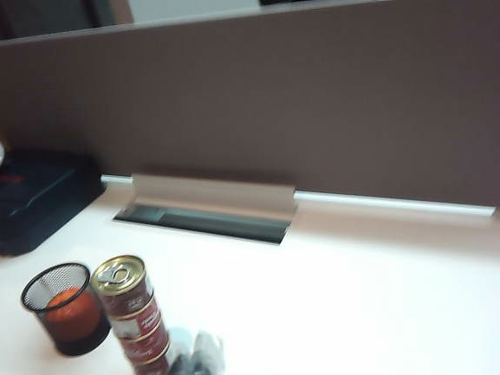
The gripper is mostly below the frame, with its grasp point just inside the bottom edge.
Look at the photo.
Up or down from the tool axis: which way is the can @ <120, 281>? down
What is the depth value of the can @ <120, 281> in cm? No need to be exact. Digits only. 39
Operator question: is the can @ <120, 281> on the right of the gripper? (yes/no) No.
